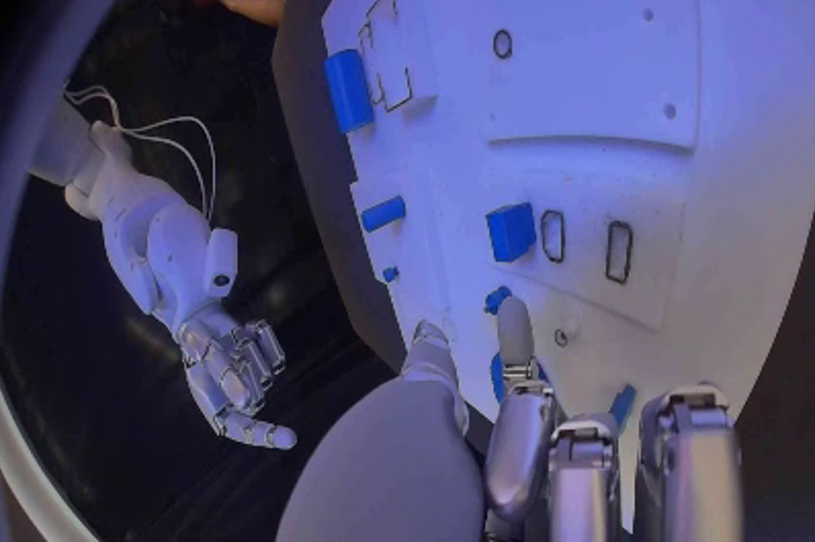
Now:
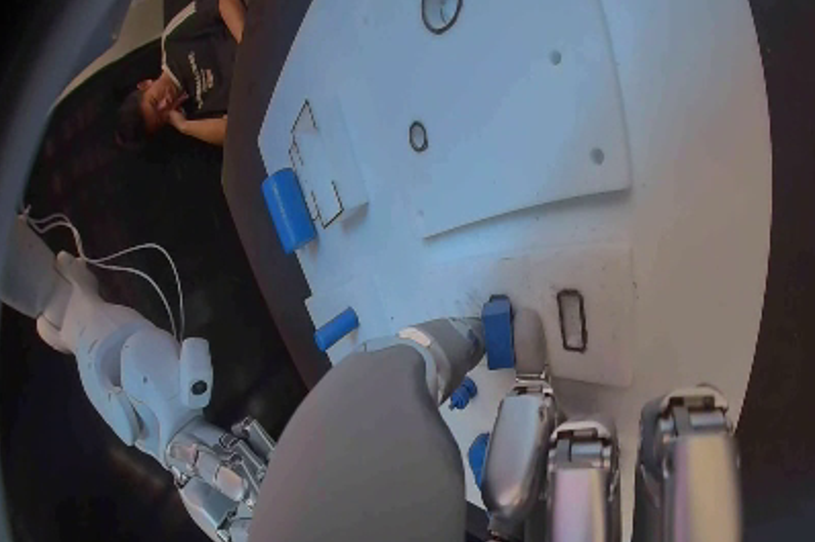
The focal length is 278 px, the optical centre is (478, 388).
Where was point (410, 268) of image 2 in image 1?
[469, 168]
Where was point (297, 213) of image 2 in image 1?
[358, 95]
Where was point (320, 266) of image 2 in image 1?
[373, 152]
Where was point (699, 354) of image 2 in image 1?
[727, 322]
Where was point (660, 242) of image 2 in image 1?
[711, 207]
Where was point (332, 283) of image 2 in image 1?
[384, 169]
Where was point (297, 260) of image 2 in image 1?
[348, 144]
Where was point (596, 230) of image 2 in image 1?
[656, 177]
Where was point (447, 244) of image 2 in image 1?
[511, 152]
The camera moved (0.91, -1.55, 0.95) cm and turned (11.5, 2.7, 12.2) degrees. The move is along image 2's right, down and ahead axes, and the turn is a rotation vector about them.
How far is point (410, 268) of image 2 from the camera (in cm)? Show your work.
In image 1: (469, 168)
Lens distortion: too large to triangulate
Depth ≈ 17.3 cm
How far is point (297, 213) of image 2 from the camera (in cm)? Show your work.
In image 1: (358, 95)
Lens distortion: too large to triangulate
Depth ≈ 19.4 cm
